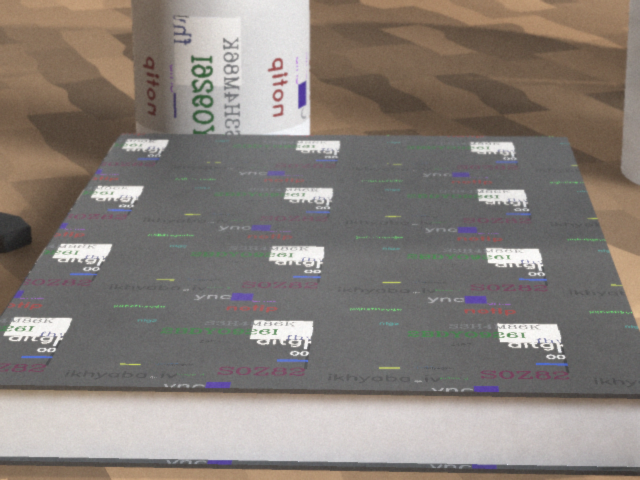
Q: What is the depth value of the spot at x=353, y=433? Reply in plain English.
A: 33.2cm or so.
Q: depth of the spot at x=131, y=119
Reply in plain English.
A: The spot at x=131, y=119 sits about 61.5cm away.
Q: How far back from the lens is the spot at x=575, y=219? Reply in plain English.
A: Roughly 43.4cm from the viewpoint.
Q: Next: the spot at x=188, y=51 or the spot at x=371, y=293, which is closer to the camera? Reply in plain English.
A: The spot at x=371, y=293 is closer.
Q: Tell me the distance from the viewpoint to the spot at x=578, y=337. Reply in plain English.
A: 35.4cm.
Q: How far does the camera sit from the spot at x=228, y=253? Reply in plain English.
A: 40.9cm or so.
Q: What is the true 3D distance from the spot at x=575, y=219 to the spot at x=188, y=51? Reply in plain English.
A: I'd say 14.8cm.
